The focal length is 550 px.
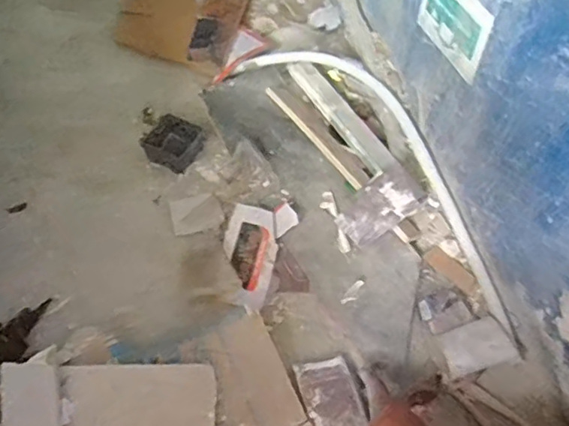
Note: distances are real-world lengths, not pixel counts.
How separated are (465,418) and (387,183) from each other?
1.061ft

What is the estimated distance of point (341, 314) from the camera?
74.9 cm

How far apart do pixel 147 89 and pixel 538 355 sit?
747 mm

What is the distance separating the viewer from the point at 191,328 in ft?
2.354

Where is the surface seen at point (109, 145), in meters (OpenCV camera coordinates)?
(-0.289, -0.112, 0.912)

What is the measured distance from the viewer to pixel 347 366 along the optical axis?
689 mm

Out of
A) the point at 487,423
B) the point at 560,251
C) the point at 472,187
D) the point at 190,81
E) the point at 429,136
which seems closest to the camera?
the point at 560,251

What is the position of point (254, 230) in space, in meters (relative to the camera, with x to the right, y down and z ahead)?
(-0.044, 0.026, 0.816)

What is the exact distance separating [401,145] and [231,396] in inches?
17.82

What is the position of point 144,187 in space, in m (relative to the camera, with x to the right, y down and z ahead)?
(-0.218, -0.039, 0.860)

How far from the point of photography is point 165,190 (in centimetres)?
85.7

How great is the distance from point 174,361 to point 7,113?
1.858 ft

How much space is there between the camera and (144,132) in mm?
888

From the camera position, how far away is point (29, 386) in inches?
23.36

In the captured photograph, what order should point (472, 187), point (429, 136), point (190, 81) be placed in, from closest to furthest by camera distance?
point (472, 187)
point (429, 136)
point (190, 81)

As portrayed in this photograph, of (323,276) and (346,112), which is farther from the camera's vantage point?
(346,112)

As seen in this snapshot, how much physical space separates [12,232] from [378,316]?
1.774 feet

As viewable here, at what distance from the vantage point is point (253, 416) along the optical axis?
64.8 centimetres

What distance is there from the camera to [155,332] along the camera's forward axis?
2.349 feet

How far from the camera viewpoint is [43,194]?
85.0 cm

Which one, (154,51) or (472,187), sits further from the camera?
(154,51)

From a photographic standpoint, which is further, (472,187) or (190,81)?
(190,81)

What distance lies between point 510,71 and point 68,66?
76.2 cm
